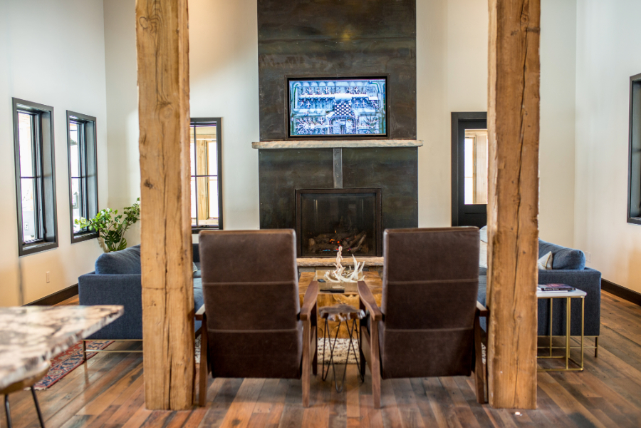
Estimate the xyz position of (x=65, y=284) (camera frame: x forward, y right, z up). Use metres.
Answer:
(5.16, -2.89, -0.80)

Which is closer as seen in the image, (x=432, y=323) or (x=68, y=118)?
(x=432, y=323)

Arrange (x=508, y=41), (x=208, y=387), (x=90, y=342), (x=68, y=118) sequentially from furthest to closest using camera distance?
1. (x=68, y=118)
2. (x=90, y=342)
3. (x=208, y=387)
4. (x=508, y=41)

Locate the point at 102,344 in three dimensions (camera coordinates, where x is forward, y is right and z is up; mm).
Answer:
(3621, -1730, -1039)

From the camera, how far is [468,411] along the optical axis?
2477 mm

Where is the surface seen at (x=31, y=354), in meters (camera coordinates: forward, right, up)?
(1.28, -0.81, -0.39)

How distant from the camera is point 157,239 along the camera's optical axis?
2463mm

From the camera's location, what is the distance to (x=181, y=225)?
246 cm

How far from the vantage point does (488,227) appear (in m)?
2.55

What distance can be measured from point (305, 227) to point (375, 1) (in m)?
3.02

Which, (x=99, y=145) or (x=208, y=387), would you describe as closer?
(x=208, y=387)

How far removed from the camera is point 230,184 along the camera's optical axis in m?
6.25

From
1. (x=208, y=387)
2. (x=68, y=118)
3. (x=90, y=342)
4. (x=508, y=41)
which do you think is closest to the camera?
(x=508, y=41)

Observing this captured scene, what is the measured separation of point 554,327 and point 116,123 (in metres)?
5.76

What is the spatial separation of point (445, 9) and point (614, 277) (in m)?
3.90

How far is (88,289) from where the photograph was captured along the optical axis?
3299mm

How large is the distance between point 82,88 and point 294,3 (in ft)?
9.34

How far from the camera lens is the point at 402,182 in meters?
5.87

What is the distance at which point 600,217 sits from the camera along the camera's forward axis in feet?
17.8

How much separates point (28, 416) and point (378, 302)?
7.51ft

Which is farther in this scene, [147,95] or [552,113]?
[552,113]

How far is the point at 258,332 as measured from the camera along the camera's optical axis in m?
2.40

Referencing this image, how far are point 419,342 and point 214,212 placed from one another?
4488mm
